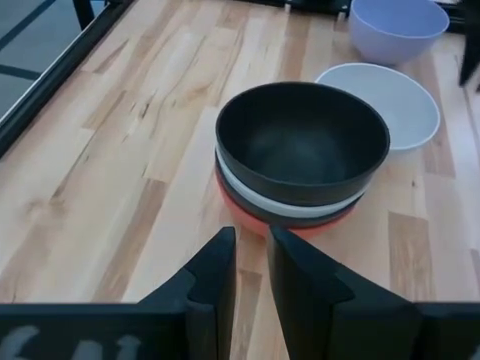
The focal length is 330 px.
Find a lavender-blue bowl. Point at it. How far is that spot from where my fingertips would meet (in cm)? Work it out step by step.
Where the fingertips would meet: pixel (249, 240), depth ≈ 11.0 cm
Lavender-blue bowl: pixel (398, 24), depth ≈ 57.2 cm
Ahead = object depth - fingertip depth = 57.2 - 11.0 = 46.2 cm
Right of the fingertips ≈ 30.8 cm
Down from the fingertips ≈ -30.2 cm
Distance = √(ahead² + right² + down²) = √(46.2² + 30.8² + (-30.2)²) = 63.2 cm
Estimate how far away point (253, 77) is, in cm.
52.7
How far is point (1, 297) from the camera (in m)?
0.319
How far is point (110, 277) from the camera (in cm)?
33.4
